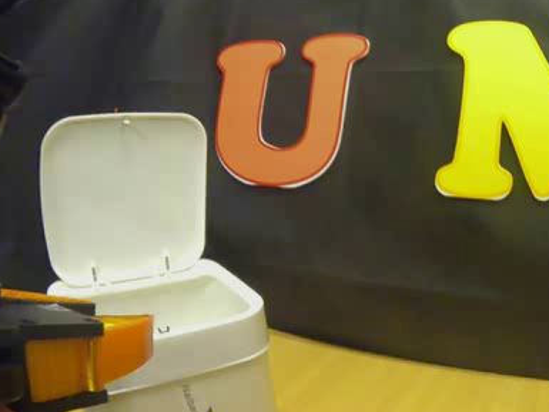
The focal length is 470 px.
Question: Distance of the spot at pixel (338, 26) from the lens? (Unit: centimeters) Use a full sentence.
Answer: The spot at pixel (338, 26) is at a depth of 75 centimeters.

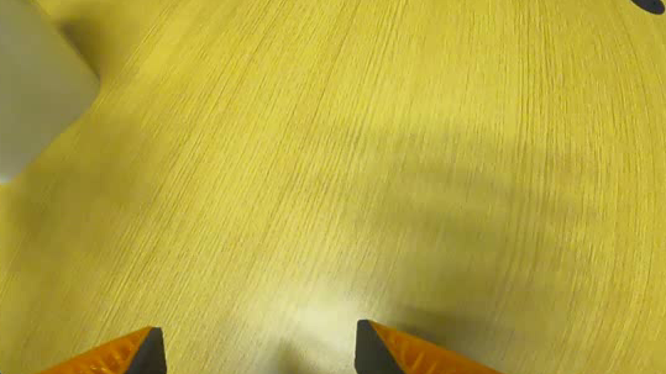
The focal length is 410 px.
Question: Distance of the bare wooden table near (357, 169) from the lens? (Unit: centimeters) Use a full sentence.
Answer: The bare wooden table near (357, 169) is at a depth of 28 centimeters.

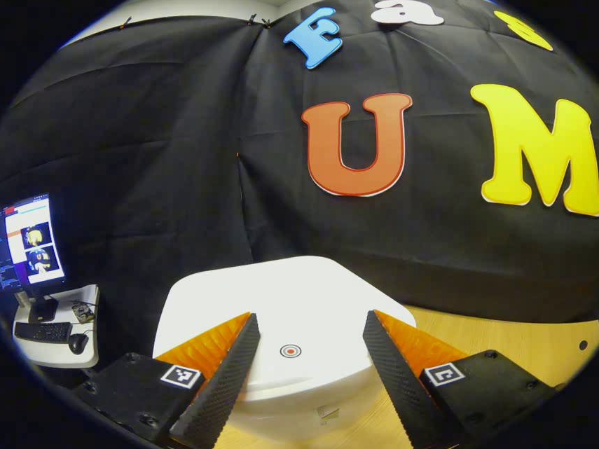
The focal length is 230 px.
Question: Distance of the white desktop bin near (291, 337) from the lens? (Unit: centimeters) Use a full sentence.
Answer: The white desktop bin near (291, 337) is at a depth of 14 centimeters.

